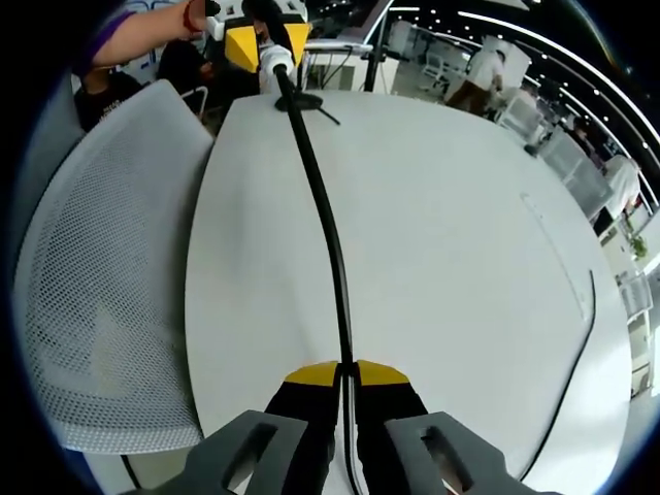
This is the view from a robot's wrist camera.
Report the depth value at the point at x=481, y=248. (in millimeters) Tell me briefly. Approximately 236 mm.
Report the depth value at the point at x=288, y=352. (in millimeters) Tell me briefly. Approximately 156 mm.
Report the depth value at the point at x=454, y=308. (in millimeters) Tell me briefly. Approximately 190 mm.
